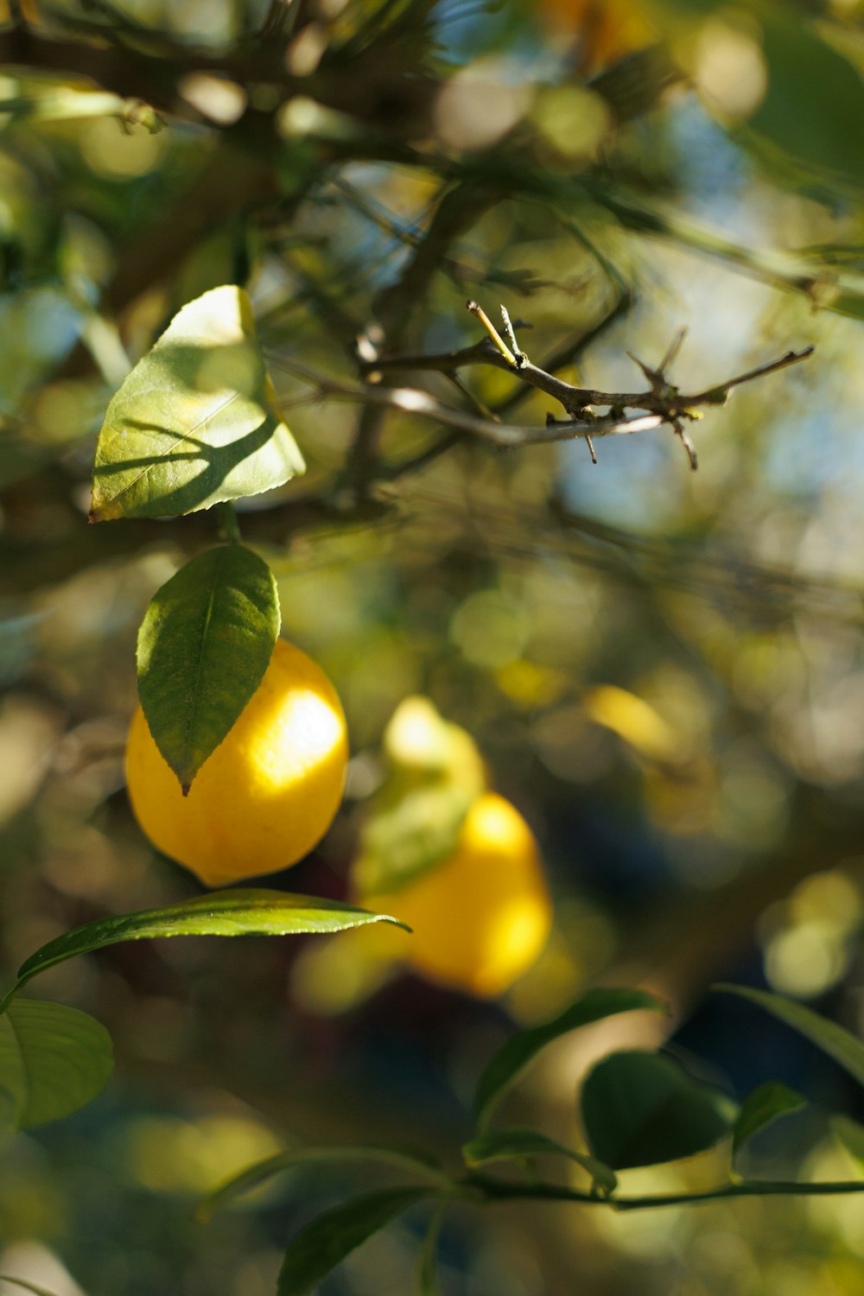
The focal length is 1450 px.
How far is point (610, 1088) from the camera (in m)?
0.54
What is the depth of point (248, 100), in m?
0.56
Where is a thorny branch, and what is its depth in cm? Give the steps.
Location: (552, 386)
Opposite edges: (288, 363), (809, 355)
Span in pixels = √((809 - 288)² + (363 - 355)²) = 521 px
Physical span ≈ 13.3 cm
Distance from the camera = focal length · physical span / span in pixels = 1450 · 13.3 / 521 = 37.0 cm
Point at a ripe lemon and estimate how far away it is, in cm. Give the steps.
Location: (250, 779)
Opposite edges: (165, 852), (339, 702)
Span in pixels = √((339 - 165)² + (852 - 702)²) = 230 px
Physical span ≈ 7.3 cm
Distance from the camera = focal length · physical span / span in pixels = 1450 · 7.3 / 230 = 46.0 cm
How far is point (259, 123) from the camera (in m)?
0.56
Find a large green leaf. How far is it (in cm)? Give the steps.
Location: (207, 923)
Opposite edges: (21, 966), (402, 923)
Span in pixels = √((402 - 21)² + (966 - 923)²) = 383 px
Physical span ≈ 9.8 cm
Distance from the camera = focal length · physical span / span in pixels = 1450 · 9.8 / 383 = 37.1 cm
